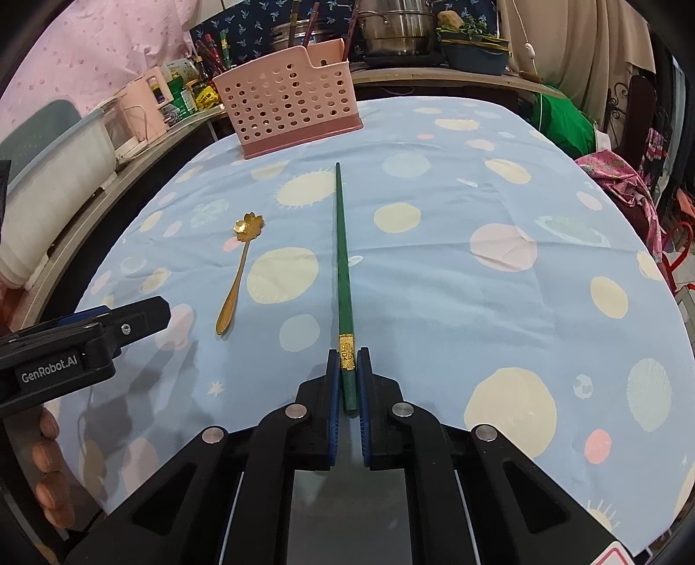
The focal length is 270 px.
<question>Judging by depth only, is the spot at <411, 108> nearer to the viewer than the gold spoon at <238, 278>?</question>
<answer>Nope.</answer>
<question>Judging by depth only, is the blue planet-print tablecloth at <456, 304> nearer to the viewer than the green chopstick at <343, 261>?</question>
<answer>Yep.</answer>
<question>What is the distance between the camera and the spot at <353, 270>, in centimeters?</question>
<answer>About 16.7 cm.</answer>
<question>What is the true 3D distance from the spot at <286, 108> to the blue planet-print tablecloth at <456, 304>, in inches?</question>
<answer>About 13.1 in.</answer>
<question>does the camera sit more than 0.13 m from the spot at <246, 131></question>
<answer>Yep.</answer>
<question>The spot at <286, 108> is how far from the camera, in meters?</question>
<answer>About 0.297 m.</answer>
